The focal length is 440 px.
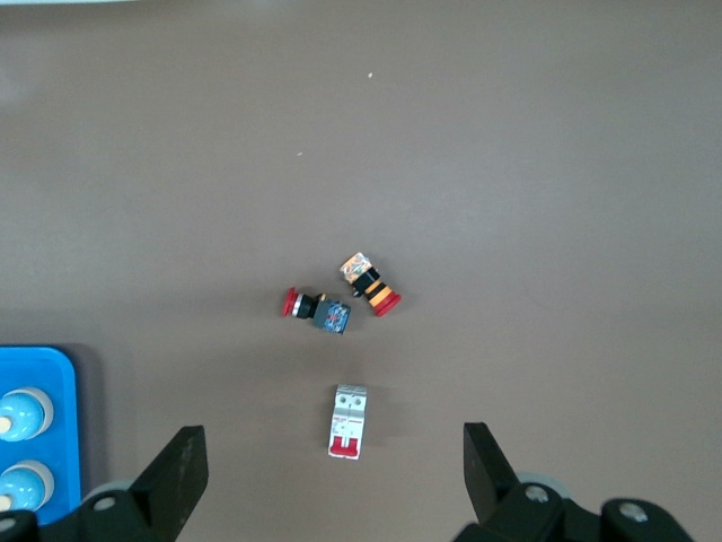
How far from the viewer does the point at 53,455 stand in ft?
1.846

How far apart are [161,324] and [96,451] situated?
0.192m

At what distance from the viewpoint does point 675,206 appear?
53.2 centimetres

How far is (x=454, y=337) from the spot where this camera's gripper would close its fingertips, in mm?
403

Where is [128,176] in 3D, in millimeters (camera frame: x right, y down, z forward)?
(-294, -120, 542)

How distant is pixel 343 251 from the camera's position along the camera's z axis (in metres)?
0.542

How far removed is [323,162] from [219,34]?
20.1 cm

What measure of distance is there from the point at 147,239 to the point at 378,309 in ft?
0.995

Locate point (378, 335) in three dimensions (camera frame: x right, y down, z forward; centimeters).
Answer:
(1.9, 7.9, 54.8)

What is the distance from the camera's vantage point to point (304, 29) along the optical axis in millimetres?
528

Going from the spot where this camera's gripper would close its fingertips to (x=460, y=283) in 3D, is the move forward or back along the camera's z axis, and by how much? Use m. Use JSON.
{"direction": "forward", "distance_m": 0.379}

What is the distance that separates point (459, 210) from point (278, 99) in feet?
0.855

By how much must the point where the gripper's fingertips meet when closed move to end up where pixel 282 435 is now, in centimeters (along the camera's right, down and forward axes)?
(-9.3, 14.8, 39.4)

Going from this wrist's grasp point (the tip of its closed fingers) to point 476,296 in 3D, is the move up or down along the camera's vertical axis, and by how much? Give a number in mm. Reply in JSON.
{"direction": "up", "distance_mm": 30}

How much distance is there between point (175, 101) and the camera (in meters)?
0.535

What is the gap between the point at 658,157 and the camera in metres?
0.529

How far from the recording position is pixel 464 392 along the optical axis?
0.551m

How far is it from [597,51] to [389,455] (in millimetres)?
561

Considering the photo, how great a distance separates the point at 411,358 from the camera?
54.9 centimetres

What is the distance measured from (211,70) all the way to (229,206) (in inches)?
6.57

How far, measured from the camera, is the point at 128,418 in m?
0.561

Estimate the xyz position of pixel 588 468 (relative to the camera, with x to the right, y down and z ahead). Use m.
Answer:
(0.288, 0.250, 0.554)
